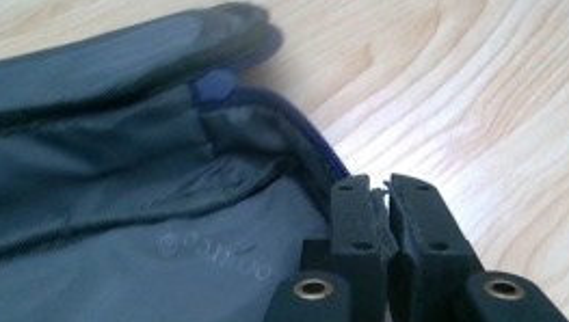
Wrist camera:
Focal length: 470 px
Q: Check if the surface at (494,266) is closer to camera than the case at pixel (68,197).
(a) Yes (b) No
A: (a)
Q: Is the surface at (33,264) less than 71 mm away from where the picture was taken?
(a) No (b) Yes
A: (a)
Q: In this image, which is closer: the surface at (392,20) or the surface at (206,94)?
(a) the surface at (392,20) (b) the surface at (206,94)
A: (b)
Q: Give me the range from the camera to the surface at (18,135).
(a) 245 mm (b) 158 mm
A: (b)
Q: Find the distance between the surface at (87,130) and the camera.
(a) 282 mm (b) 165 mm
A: (b)
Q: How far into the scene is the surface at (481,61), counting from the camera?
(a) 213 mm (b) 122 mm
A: (a)
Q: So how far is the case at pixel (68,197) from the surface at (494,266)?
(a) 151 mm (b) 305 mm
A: (a)
